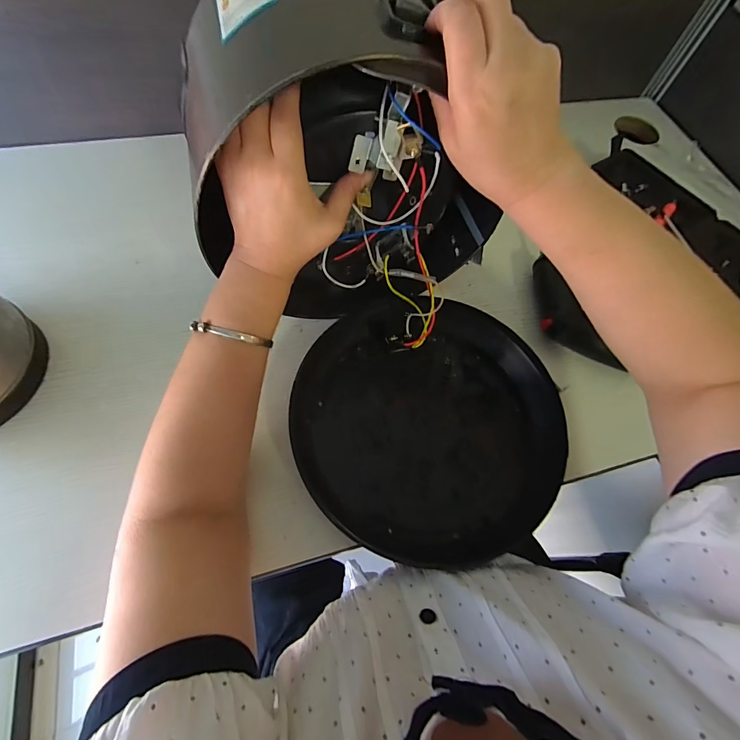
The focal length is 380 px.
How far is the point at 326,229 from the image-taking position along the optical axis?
0.919 ft

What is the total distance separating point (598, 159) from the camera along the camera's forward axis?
0.612m

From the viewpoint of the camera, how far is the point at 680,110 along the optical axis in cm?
69.3

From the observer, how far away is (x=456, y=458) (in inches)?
14.80

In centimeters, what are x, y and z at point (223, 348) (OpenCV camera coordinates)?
(-11.0, -1.6, 28.3)

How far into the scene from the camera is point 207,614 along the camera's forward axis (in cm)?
24.2

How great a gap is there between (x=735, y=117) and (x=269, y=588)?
1.036m

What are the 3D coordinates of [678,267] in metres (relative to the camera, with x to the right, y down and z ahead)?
(0.209, -0.069, 0.256)

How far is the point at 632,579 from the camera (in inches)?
10.40

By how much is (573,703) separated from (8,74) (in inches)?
32.34

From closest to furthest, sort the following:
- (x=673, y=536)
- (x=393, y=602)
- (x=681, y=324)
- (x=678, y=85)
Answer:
(x=673, y=536) → (x=681, y=324) → (x=393, y=602) → (x=678, y=85)

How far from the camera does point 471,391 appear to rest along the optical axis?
0.403 metres

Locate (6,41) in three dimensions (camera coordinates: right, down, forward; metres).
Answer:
(-0.438, -0.396, 0.455)

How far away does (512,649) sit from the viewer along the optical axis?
22.5 centimetres

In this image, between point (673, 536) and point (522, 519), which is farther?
point (522, 519)

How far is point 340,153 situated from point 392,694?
354 millimetres

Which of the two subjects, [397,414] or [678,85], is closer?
[397,414]

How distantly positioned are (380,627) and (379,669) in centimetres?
2.8

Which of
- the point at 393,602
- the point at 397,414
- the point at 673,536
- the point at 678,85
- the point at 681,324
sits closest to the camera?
the point at 673,536

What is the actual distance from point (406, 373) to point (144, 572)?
27.4 cm

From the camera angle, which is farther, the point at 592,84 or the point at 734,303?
the point at 592,84

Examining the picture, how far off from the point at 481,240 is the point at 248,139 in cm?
24.0

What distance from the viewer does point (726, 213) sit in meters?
0.585
